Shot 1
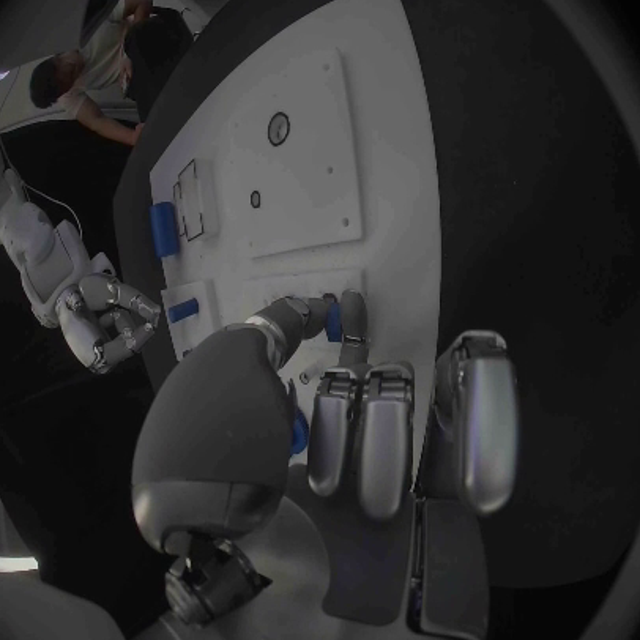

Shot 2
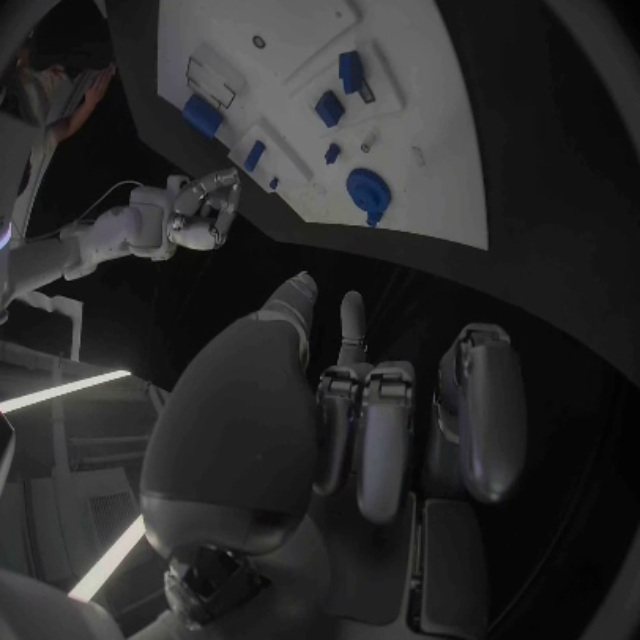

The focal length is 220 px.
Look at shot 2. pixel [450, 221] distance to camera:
21.9 cm
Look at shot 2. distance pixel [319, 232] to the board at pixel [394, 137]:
33.7 cm
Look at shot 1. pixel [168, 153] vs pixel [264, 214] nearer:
pixel [264, 214]
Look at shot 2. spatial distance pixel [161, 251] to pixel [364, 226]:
34.8 cm
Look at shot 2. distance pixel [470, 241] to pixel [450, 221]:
3.4 cm
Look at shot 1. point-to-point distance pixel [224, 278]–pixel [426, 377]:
20.9 cm
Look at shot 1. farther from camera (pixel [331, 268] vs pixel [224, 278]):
pixel [224, 278]
